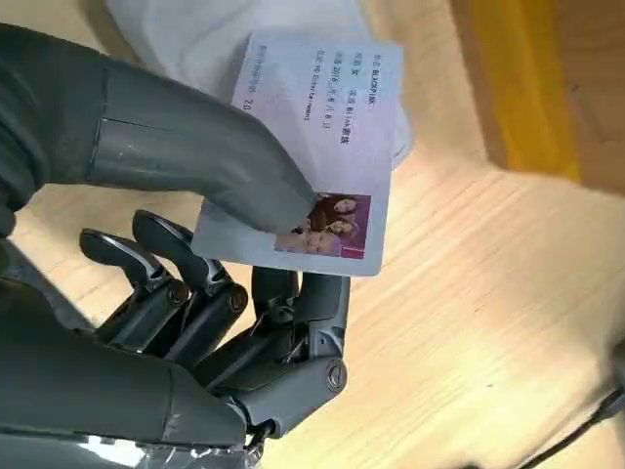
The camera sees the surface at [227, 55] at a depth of 16.5 centimetres.
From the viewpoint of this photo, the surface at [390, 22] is 22.5 centimetres away.
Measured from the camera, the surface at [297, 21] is 17.3 centimetres away.
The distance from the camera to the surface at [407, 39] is 23.2 centimetres.
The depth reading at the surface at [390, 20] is 22.4 centimetres.
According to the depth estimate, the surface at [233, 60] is 16.7 centimetres from the camera.
